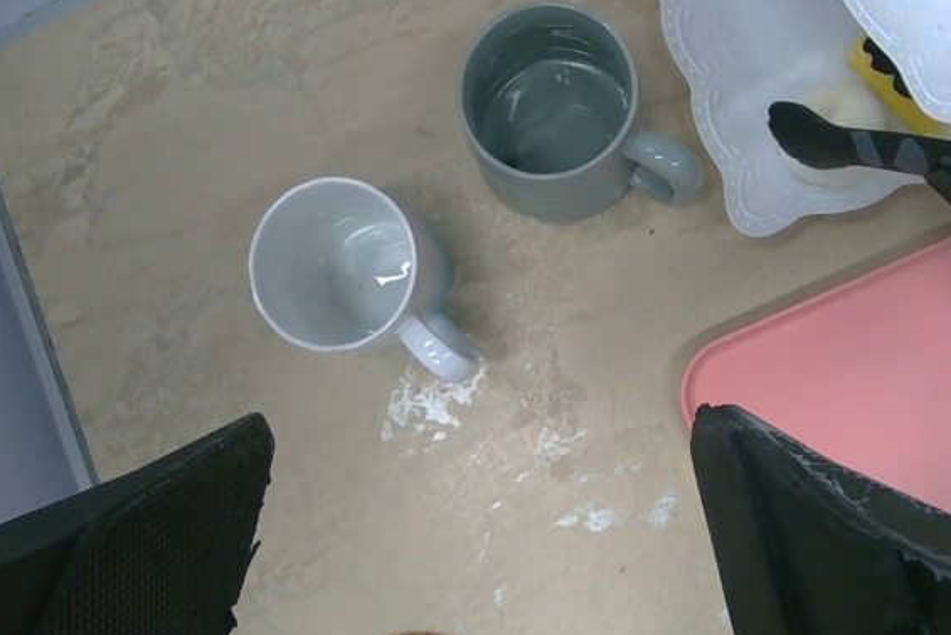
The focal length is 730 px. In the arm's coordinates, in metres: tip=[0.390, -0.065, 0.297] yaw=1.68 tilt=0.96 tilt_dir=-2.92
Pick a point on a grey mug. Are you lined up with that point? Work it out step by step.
Grey mug: pixel (563, 145)
Going straight down, the gripper lands at: (586, 399)
Error right in the picture ≈ -0.013 m
Error up in the picture ≈ 0.149 m
Picture right, in the arm's axes = (cos(yaw), sin(yaw)) = (cos(1.68), sin(1.68)) = (-0.109, 0.994)
Picture up, in the arm's axes = (-sin(yaw), cos(yaw)) = (-0.994, -0.109)
Move = error right · picture right + error up · picture up = -0.013 · (-0.109, 0.994) + 0.149 · (-0.994, -0.109) = (-0.147, -0.029) m
New position = tip + move = (0.390, -0.065) + (-0.147, -0.029) = (0.243, -0.094) m
Distance to move = √((-0.147)² + (-0.029)²) = 0.150 m
Lined up (within 0.02 m)? 0.150 ≥ 0.02, so no
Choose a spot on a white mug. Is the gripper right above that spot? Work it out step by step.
White mug: pixel (349, 275)
Going straight down, the gripper lands at: (586, 399)
Error right in the picture ≈ -0.143 m
Error up in the picture ≈ 0.073 m
Picture right, in the arm's axes = (cos(yaw), sin(yaw)) = (cos(1.68), sin(1.68)) = (-0.109, 0.994)
Picture up, in the arm's axes = (-sin(yaw), cos(yaw)) = (-0.994, -0.109)
Move = error right · picture right + error up · picture up = -0.143 · (-0.109, 0.994) + 0.073 · (-0.994, -0.109) = (-0.057, -0.150) m
New position = tip + move = (0.390, -0.065) + (-0.057, -0.150) = (0.333, -0.215) m
Distance to move = √((-0.057)² + (-0.150)²) = 0.160 m
Lined up (within 0.02 m)? 0.160 ≥ 0.02, so no
